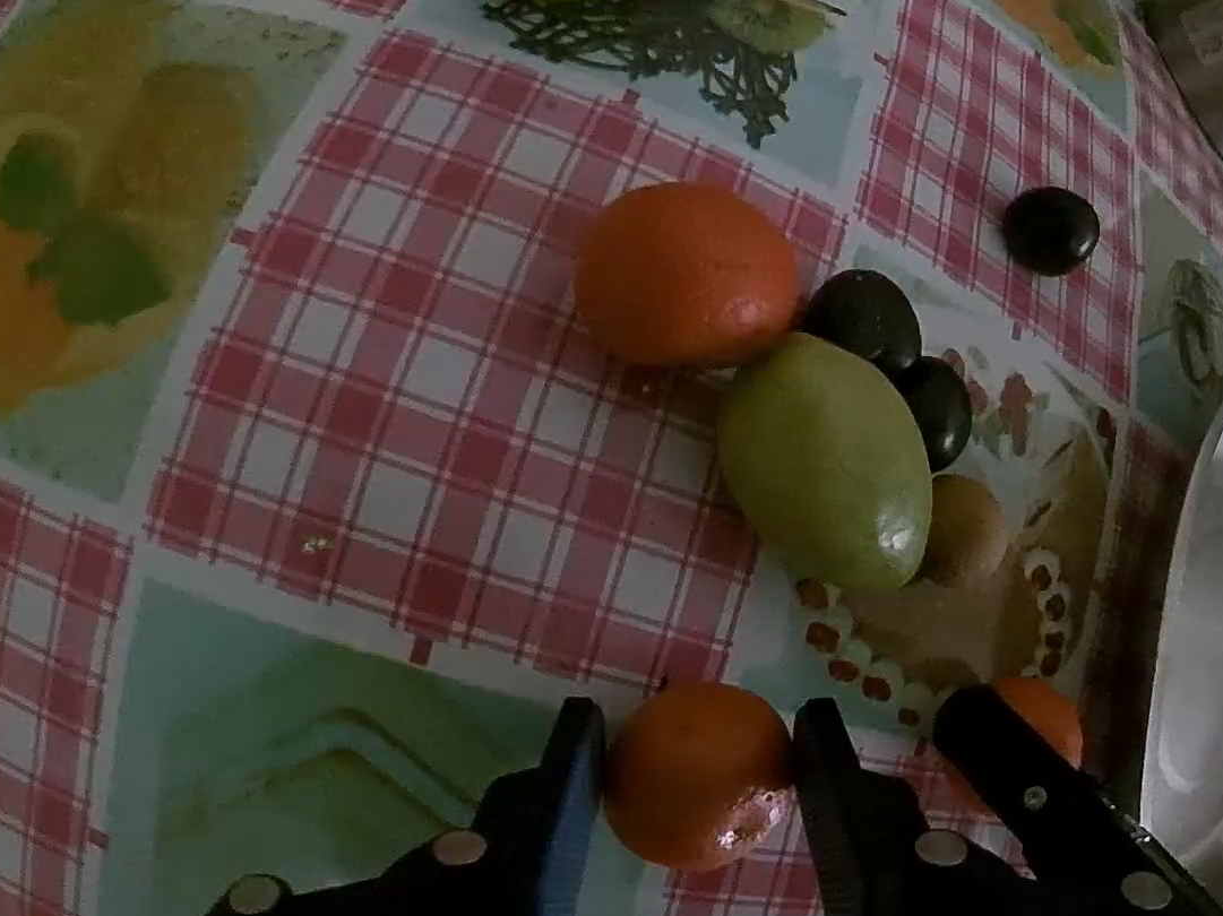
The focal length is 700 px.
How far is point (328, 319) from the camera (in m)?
0.116
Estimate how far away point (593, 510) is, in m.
0.135
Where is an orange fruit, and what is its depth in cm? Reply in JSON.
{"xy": [681, 276], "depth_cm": 10.8}
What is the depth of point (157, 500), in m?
0.103
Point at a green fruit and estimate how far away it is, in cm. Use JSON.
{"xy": [820, 449], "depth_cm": 11.7}
